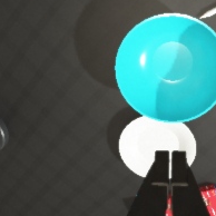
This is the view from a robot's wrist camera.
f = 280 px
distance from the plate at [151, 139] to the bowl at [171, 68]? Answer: 0.141 m
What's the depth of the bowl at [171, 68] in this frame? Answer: 0.446 m
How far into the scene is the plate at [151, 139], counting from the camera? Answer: 0.508 m
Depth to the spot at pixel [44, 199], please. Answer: 0.648 m
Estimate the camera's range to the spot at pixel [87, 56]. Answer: 0.477 m
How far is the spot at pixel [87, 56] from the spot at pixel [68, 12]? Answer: 0.082 m
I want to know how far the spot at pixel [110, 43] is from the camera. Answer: 0.458 m
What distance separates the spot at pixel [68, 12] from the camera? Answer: 0.455 m
